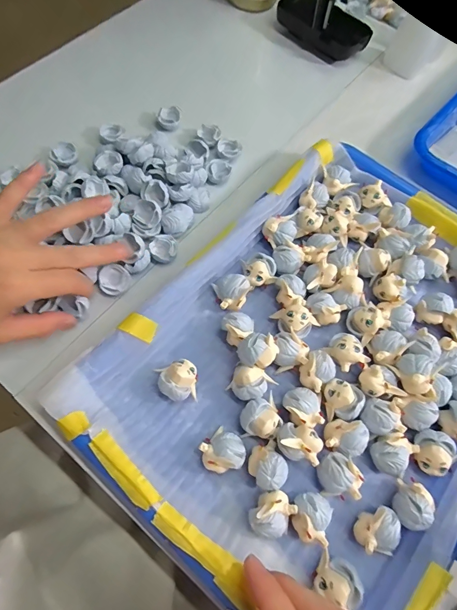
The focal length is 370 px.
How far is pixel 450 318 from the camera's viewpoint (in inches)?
11.42

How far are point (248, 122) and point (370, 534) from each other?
58.1 cm

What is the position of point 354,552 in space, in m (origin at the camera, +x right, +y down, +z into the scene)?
(0.081, 0.160, 0.238)

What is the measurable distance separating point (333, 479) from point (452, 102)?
384 millimetres

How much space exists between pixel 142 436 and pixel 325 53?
446mm

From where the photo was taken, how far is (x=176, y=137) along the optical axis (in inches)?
14.52

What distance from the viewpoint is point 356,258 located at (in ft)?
0.986

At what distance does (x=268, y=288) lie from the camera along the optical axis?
305 millimetres

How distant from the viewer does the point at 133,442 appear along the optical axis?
0.239 meters

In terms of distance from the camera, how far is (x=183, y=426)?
10.19 inches

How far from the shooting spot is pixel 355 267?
0.298 m

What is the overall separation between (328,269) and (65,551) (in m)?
0.300

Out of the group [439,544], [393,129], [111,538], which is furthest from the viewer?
[393,129]

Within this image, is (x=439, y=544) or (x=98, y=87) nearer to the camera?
(x=439, y=544)

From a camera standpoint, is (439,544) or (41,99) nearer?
(439,544)

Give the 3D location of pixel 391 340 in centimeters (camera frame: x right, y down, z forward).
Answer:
(11.9, 2.6, 27.2)

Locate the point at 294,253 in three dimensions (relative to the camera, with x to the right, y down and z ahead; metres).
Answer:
(0.053, -0.042, 0.300)

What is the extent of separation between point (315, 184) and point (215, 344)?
167mm

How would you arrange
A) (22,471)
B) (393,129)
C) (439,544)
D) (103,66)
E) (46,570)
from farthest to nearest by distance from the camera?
1. (103,66)
2. (393,129)
3. (22,471)
4. (46,570)
5. (439,544)

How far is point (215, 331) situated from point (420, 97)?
0.365 m

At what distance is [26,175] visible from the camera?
9.58 inches

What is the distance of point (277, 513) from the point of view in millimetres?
222

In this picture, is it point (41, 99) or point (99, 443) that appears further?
point (41, 99)
